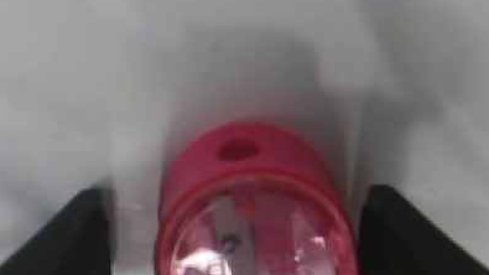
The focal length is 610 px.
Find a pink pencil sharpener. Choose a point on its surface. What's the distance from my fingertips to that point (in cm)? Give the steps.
Where the fingertips would meet: pixel (231, 205), depth ≈ 12.1 cm
Pink pencil sharpener: pixel (255, 257), depth ≈ 10.0 cm
Forward = object depth − fingertip depth = 10.0 − 12.1 = -2.1 cm
Right of the fingertips ≈ 0.4 cm
Down from the fingertips ≈ 0.4 cm
Distance = √(forward² + right² + down²) = √((-2.1)² + 0.4² + 0.4²) = 2.2 cm
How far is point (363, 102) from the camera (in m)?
0.12
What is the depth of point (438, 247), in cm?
9.3
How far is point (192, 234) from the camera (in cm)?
10.0
